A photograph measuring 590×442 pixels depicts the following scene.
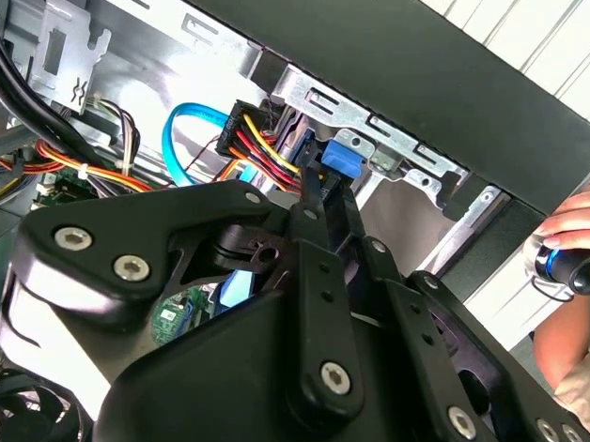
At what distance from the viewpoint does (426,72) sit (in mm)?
123

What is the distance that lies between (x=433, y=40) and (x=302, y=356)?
107mm

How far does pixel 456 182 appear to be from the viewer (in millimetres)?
151

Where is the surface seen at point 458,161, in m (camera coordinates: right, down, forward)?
(0.061, -0.022, 0.138)

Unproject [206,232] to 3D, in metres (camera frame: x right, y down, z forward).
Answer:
(-0.023, 0.003, 0.098)

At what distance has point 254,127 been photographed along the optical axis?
6.02 inches

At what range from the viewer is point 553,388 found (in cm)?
58.1

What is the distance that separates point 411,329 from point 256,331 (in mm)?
36

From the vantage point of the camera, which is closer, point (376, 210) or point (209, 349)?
point (209, 349)

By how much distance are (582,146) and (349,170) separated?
85mm

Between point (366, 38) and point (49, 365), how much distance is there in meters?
0.122

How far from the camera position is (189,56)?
0.276m

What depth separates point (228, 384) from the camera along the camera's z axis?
63 mm

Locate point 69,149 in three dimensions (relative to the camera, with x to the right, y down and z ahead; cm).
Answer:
(-12.9, -4.1, 21.2)

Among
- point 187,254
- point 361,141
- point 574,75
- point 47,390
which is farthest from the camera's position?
point 47,390

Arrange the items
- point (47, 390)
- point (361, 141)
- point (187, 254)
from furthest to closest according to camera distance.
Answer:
point (47, 390) → point (361, 141) → point (187, 254)

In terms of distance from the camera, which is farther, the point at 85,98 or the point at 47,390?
the point at 47,390

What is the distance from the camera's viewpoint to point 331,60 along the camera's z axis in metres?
0.121

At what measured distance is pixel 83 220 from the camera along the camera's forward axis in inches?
2.92

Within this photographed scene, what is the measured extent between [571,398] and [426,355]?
65.4 centimetres

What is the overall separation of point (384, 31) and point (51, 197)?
28.2 centimetres

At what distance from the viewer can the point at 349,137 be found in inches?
5.82
